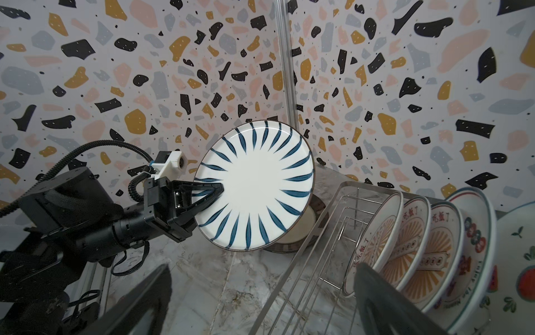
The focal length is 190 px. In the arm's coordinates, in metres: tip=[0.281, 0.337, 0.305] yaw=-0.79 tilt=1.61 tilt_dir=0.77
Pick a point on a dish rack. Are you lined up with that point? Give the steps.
Dish rack: at (305, 307)
Going straight down, the gripper lands: below the image
Error right in the image ≈ 0.033 m
Error up in the image ≈ 0.135 m
Image right, in the arm's axes = (cos(yaw), sin(yaw)) = (cos(-0.79), sin(-0.79)) = (0.704, -0.710)
Image up, in the arm's axes = (-sin(yaw), cos(yaw)) = (0.710, 0.704)
Move = error right × image right + error up × image up = 0.033 × (0.704, -0.710) + 0.135 × (0.710, 0.704) = (0.119, 0.072) m
Goal = tip + move = (0.281, 0.337) + (0.119, 0.072) = (0.400, 0.409) m
Length of the move = √(0.119² + 0.072²) = 0.139 m
Lined up (within 0.02 m)? 0.139 ≥ 0.02, so no
